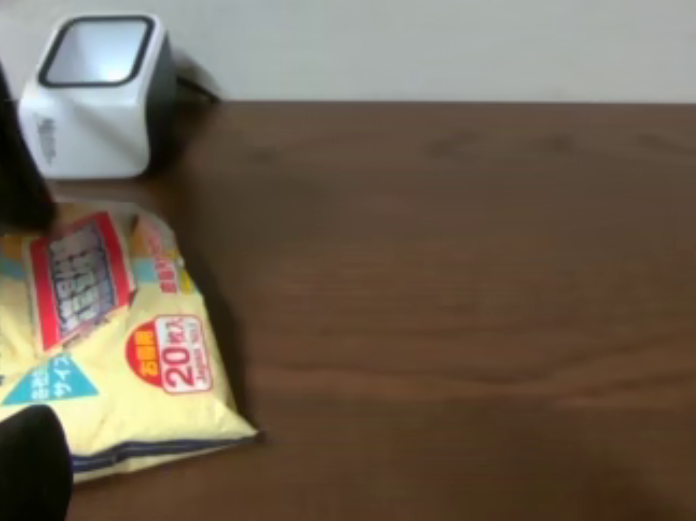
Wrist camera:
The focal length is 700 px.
Distance from the fingertips to the wet-wipe pack seen at (65, 308): 26.6 cm.
